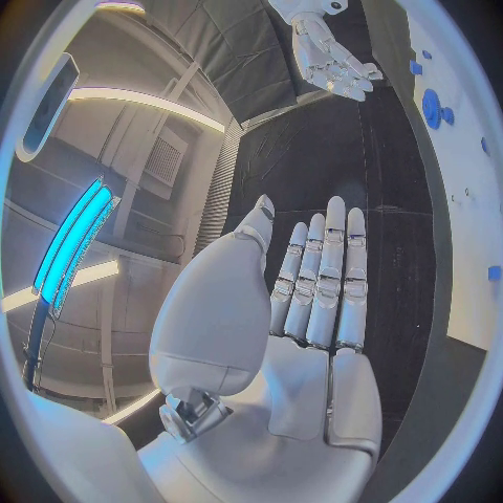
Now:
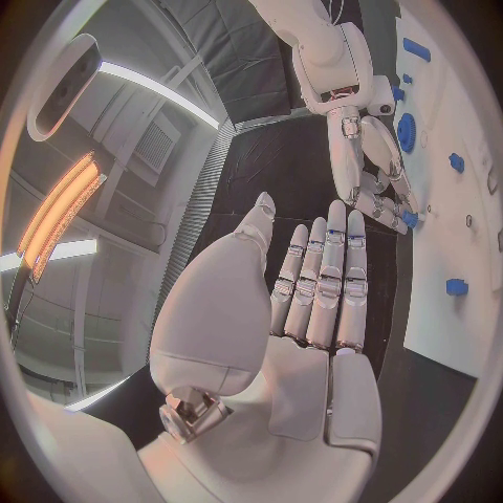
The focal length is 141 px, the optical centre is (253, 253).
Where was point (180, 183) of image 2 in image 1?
[194, 192]
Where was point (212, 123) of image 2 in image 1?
[217, 127]
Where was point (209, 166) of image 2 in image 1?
[220, 170]
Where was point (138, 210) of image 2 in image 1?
[155, 225]
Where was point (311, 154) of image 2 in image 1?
[324, 140]
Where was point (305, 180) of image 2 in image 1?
[322, 168]
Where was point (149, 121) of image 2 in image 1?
[155, 137]
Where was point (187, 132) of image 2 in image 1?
[193, 141]
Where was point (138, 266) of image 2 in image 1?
[161, 279]
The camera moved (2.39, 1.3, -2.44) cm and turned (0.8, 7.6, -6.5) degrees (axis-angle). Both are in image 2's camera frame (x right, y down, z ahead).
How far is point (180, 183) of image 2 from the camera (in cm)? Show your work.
Same point in image 1: (194, 192)
Lens distortion: too large to triangulate
Estimated depth ≈ 171.2 cm
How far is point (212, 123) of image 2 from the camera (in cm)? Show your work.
Same point in image 1: (217, 127)
Lens distortion: too large to triangulate
Estimated depth ≈ 161.0 cm
